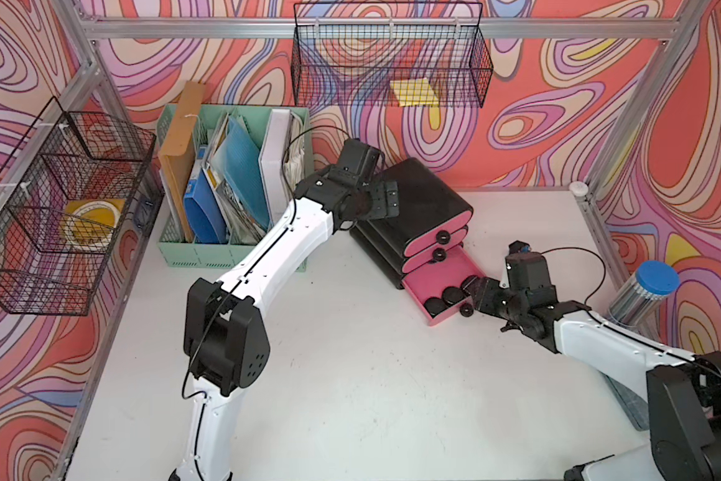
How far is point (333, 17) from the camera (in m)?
0.92
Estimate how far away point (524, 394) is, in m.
0.89
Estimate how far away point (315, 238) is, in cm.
62.3
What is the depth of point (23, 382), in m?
0.78
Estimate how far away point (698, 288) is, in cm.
87.5
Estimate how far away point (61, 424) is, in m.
0.87
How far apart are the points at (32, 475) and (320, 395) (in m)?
0.51
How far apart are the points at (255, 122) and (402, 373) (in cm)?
63.5
